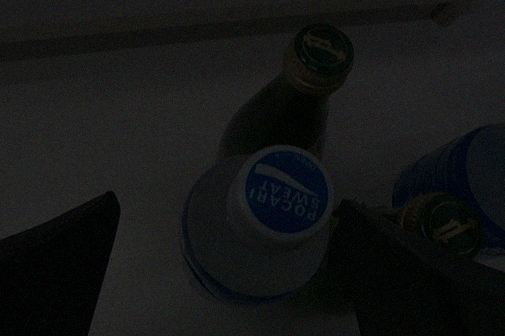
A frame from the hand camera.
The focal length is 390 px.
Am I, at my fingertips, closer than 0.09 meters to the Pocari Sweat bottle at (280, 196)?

Yes.

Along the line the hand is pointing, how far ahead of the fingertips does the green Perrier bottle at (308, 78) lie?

0.045 meters.

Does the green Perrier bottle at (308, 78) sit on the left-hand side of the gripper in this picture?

No.

